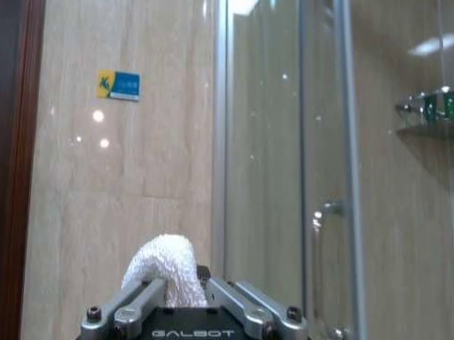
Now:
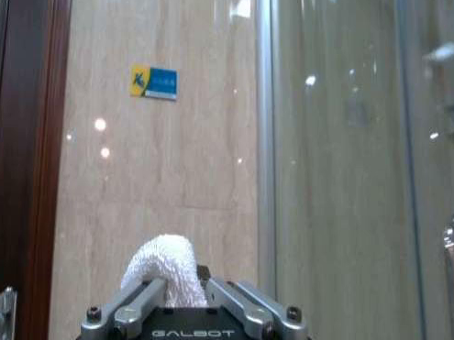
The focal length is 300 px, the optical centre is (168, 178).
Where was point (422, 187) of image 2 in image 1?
[310, 181]
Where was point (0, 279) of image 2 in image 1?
out of view
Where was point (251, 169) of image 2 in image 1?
[207, 162]
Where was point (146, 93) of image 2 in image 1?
[111, 94]
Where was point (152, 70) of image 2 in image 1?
[117, 74]
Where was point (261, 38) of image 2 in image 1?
[219, 43]
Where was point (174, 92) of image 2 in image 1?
[137, 93]
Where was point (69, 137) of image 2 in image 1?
[41, 133]
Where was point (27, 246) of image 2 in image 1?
[4, 229]
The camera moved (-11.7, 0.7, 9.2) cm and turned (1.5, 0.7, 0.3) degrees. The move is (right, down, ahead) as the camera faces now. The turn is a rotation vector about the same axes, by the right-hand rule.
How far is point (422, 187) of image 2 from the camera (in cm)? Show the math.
In image 1: (310, 181)
Lens distortion: small
Corrected for the turn = (310, 181) rotated by (-1.5, -0.7, -0.3) degrees = (306, 188)
Disparity in x = 306 - 422 = -116 px
Pixels from centre = 306 - 168 = 138 px
Depth = (focal length * move right - pixels from centre * move ahead) / disparity = (300 * (-11.7) - 138 * 9.2) / (-116) = (-3510 - 1269.6) / (-116) = -4779.6 / (-116) = 41.2 cm
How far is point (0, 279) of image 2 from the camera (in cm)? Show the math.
In image 1: out of view, so can't triangulate
Depth ~ 73.6 cm
